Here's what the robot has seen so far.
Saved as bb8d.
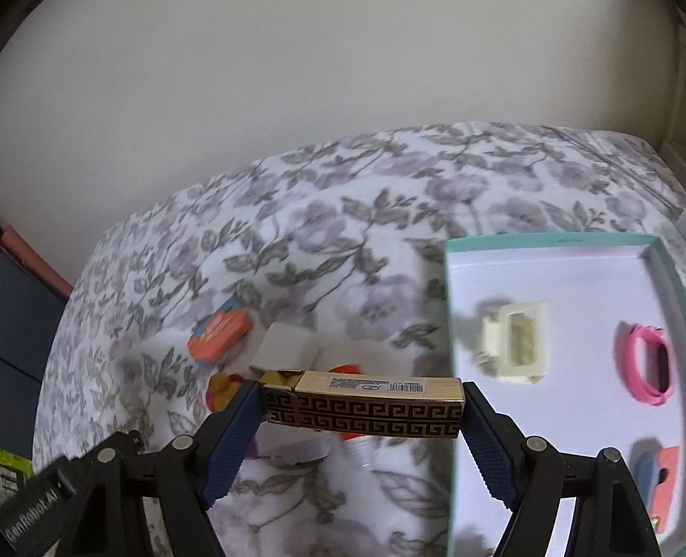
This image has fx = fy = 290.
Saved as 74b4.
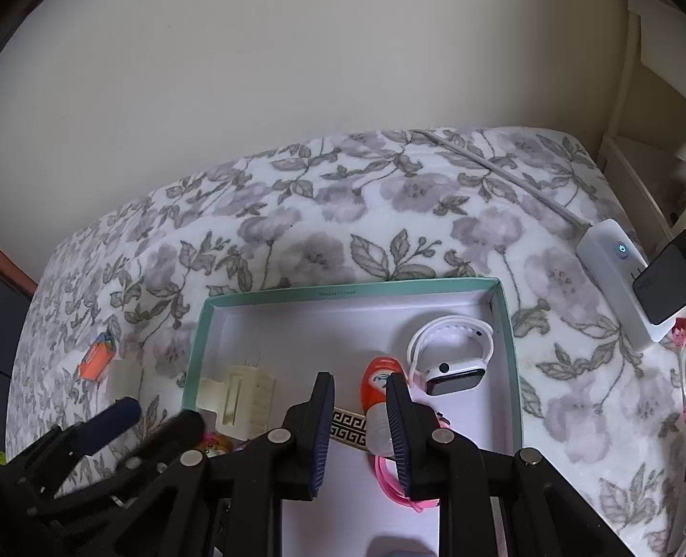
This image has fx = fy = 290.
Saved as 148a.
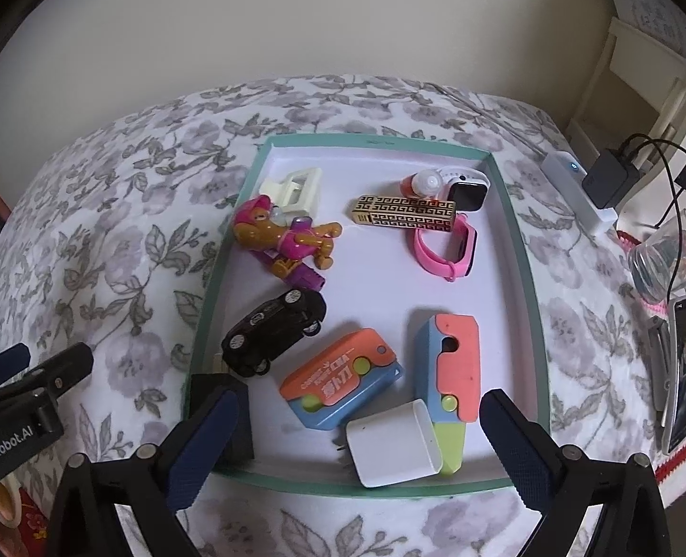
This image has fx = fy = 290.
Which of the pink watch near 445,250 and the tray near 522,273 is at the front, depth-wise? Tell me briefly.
Looks like the tray.
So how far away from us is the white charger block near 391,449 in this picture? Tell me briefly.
It's roughly 0.129 m from the lens.
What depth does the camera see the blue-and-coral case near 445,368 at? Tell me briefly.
Close to 0.162 m.
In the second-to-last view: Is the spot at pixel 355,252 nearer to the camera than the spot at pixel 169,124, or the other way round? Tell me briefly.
Going with the spot at pixel 355,252.
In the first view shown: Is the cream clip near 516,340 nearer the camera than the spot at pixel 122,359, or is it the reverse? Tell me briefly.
I'd say the cream clip near 516,340.
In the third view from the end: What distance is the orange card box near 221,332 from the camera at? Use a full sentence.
The camera is 0.247 m from the orange card box near 221,332.
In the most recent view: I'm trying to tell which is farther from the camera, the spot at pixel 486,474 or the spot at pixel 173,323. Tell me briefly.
The spot at pixel 173,323, by depth.
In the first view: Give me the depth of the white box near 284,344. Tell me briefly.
Approximately 0.211 m.
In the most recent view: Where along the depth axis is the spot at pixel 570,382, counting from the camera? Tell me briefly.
Approximately 0.169 m.
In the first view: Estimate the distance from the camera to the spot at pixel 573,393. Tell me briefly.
I'd estimate 0.144 m.
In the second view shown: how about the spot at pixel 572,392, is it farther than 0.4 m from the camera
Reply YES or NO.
NO.
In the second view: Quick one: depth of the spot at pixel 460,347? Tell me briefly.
0.186 m.
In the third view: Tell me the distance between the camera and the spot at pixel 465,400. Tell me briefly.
The camera is 0.151 m from the spot at pixel 465,400.
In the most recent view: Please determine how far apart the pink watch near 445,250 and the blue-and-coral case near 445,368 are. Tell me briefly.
Straight line: 0.103 m.
